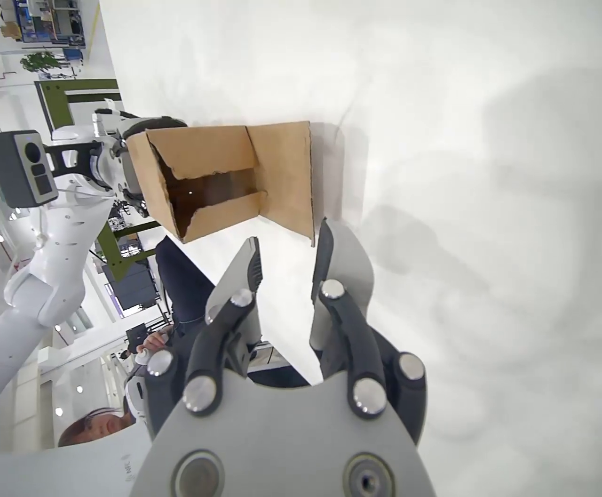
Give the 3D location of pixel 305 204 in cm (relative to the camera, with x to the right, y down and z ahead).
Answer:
(0.8, -2.3, 15.7)

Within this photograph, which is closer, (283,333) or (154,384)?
(154,384)

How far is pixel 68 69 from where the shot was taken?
13.973ft

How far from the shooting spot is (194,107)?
0.261 m

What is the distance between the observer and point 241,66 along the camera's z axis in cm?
17.3

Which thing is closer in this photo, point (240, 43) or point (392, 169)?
point (392, 169)

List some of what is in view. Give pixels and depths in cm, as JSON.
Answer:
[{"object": "carton", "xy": [206, 145], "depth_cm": 16.3}]

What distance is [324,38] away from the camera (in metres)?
0.114

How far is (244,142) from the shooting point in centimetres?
18.1

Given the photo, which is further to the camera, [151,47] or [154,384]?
[151,47]

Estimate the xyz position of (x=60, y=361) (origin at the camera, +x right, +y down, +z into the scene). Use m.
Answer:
(-5.337, 2.851, 4.643)

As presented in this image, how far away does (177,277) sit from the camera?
72.3 centimetres

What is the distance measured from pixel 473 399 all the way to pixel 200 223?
217 millimetres

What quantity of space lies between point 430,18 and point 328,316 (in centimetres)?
11.9

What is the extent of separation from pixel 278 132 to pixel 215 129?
1.94 inches

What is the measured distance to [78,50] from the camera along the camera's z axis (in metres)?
4.118

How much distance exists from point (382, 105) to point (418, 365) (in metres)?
0.111

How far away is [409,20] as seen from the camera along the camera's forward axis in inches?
3.32
